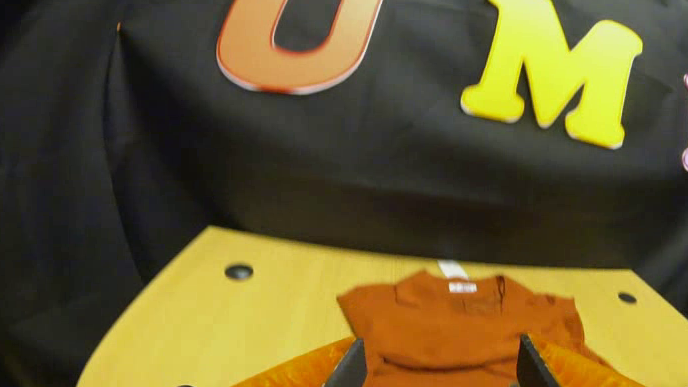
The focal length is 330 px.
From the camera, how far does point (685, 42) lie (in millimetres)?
310

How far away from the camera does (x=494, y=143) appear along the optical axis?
18.64 inches

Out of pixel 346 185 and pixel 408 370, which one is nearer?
pixel 408 370

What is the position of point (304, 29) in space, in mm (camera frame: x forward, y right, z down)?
(464, -87, -299)

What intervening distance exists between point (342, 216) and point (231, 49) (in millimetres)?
400

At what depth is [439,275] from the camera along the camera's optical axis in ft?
1.859

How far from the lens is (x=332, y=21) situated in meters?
0.454

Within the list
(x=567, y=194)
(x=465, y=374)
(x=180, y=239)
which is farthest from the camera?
(x=180, y=239)

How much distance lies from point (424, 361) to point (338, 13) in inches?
22.95

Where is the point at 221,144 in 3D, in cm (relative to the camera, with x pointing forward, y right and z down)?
(55.1, -22.9, -9.9)

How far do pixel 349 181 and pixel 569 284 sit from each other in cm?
50.4

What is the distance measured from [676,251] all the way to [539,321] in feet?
1.852

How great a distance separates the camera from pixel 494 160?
48.3cm

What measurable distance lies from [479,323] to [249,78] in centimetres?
56.8

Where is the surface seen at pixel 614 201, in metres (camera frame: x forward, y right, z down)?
(0.468, 0.528, 0.011)

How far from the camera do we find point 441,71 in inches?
17.82

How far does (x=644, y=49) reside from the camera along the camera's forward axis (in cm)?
35.5

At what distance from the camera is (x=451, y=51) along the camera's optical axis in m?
0.439

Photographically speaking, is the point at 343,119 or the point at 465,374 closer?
the point at 465,374

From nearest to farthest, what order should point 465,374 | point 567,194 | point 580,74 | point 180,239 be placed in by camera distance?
point 465,374 → point 580,74 → point 567,194 → point 180,239

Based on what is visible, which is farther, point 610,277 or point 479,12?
point 610,277

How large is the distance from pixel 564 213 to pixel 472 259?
215mm

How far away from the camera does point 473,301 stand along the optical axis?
18.35 inches
